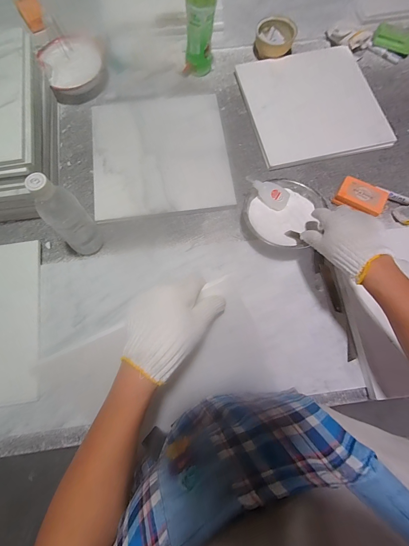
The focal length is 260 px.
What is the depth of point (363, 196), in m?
0.542
